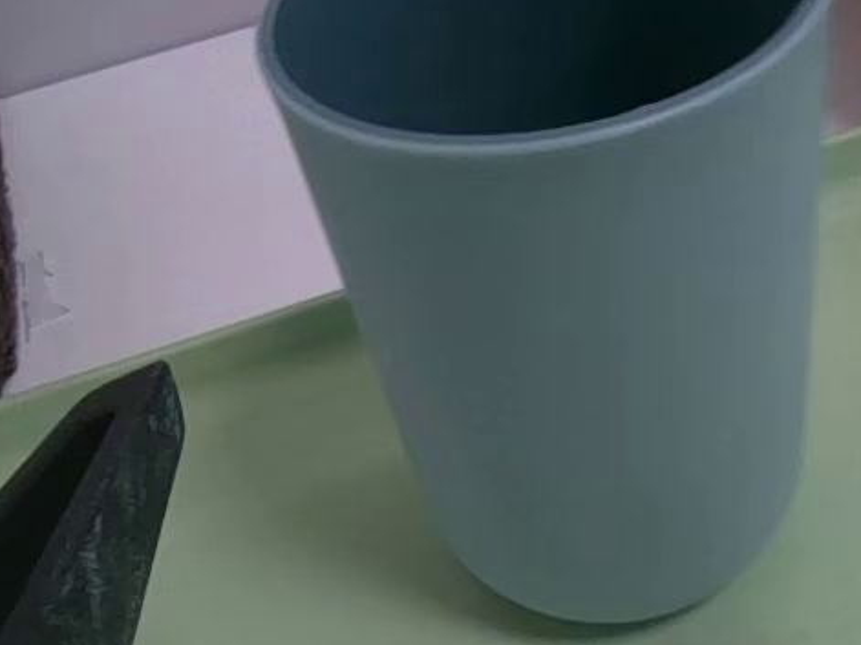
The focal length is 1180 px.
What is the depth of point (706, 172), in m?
0.13
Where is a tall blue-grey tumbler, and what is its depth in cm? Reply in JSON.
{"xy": [547, 35], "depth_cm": 18.2}
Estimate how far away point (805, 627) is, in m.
0.20
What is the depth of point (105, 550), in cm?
10.1
